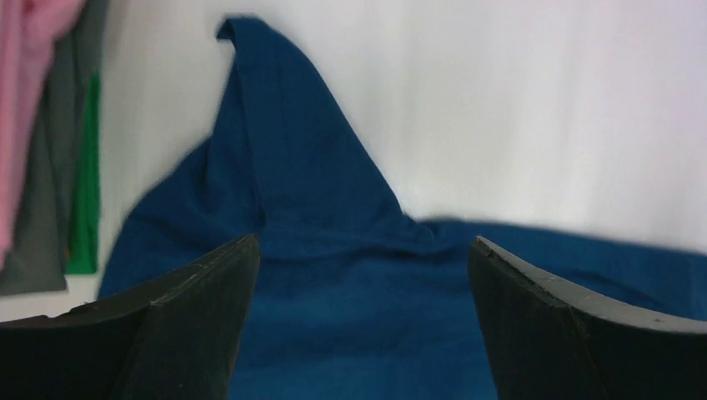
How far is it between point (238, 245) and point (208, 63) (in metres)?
0.15

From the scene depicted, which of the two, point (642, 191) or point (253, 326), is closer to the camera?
point (253, 326)

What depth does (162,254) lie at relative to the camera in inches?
9.28

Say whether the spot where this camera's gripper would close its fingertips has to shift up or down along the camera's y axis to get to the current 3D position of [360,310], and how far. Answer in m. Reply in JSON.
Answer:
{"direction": "down", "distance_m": 0.068}

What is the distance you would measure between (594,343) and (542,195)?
279 millimetres

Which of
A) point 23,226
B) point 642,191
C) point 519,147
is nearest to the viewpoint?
point 23,226

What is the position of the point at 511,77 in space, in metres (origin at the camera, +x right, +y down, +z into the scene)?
(0.124, -0.100, 0.293)

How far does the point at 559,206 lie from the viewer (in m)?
0.33

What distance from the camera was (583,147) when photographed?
32.3cm

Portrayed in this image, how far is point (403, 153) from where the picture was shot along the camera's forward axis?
0.909 feet

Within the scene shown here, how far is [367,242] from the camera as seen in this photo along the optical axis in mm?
276

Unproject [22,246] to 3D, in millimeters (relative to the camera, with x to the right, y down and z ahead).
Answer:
(-160, 22, 169)

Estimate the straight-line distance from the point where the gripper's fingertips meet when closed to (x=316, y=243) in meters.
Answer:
0.12

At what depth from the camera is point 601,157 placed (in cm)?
33.0

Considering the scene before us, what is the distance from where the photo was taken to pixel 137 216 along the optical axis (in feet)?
0.76

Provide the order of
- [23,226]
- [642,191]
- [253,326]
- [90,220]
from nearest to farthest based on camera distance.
[23,226] → [90,220] → [253,326] → [642,191]

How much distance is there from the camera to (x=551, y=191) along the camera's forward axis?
320mm

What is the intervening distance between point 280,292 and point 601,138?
0.31 meters

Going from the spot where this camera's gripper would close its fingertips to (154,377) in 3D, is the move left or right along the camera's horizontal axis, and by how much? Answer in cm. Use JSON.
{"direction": "left", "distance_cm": 4.5}

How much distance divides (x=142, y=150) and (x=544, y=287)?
0.778ft

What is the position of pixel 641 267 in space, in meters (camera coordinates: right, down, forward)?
(0.289, 0.069, 0.365)

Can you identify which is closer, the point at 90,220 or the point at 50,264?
the point at 50,264

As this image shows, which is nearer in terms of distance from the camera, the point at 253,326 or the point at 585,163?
the point at 253,326

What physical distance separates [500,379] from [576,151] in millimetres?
276

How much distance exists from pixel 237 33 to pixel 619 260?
1.299ft

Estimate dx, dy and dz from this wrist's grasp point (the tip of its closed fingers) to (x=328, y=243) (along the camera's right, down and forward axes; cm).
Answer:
(-2.3, 1.3, 11.9)

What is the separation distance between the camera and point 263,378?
272mm
